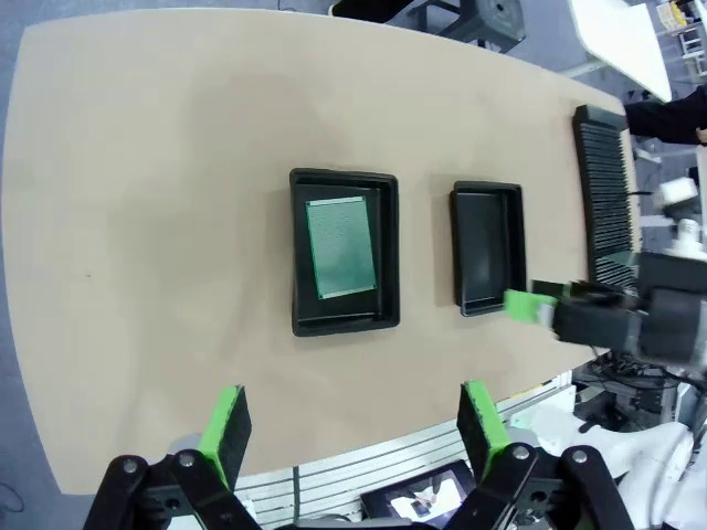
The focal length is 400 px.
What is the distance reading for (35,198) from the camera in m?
0.338

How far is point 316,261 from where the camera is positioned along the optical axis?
1.566 ft

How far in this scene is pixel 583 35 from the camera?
0.717m

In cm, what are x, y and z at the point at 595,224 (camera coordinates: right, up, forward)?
(47.7, 8.9, 68.2)

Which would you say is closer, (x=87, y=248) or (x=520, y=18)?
(x=87, y=248)

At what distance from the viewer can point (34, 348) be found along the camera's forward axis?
13.52 inches

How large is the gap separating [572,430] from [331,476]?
21.13 inches

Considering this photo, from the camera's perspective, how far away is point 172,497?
0.091 meters

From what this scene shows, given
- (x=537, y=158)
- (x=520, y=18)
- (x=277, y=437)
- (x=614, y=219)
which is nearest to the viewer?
(x=277, y=437)

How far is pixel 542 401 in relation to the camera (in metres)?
0.854

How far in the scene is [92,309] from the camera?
0.374 meters

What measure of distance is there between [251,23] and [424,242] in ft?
1.230

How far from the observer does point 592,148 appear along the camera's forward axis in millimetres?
675

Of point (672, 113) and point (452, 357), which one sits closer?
point (452, 357)

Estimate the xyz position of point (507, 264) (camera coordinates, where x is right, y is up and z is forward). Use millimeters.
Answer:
(245, 9, 604)

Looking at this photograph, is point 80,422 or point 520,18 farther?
point 520,18

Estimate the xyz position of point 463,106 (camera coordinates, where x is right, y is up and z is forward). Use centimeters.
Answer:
(16.8, 25.1, 56.1)

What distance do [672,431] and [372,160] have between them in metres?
0.814

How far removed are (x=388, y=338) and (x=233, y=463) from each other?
1.382 ft

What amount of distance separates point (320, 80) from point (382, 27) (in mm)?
141

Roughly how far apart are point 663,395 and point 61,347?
2068mm

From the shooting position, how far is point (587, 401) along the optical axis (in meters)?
2.114

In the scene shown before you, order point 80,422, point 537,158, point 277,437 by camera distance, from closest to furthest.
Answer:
point 80,422 < point 277,437 < point 537,158
